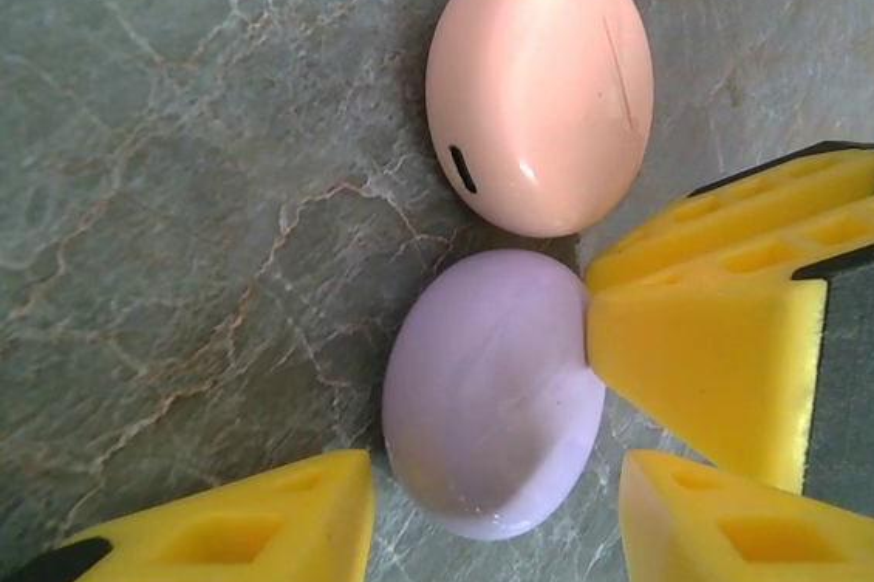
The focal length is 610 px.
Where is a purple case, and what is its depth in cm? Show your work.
Location: (488, 398)
Edges: (452, 531), (536, 252)
Size in pixels = √((536 - 452)² + (531 - 252)²) = 291 px
Real size ≈ 4.7 cm
Distance = focal length × real size / size in pixels = 610 × 4.7 / 291 = 9.9 cm
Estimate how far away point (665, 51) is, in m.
0.161
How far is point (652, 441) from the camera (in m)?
0.180
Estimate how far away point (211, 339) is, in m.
0.079
